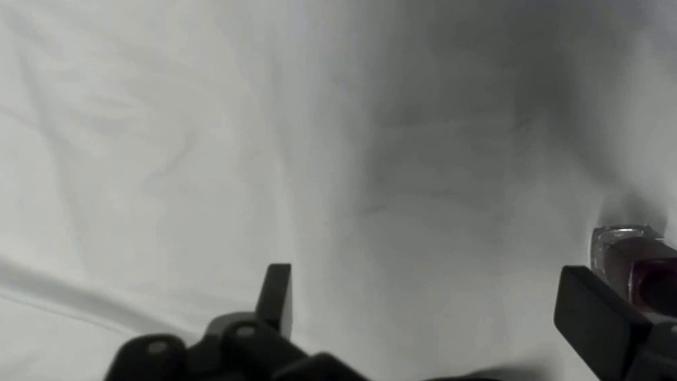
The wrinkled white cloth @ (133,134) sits 10.5 in from the camera.
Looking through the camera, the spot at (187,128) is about 10.3 in away.
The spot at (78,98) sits 10.4 in from the camera.
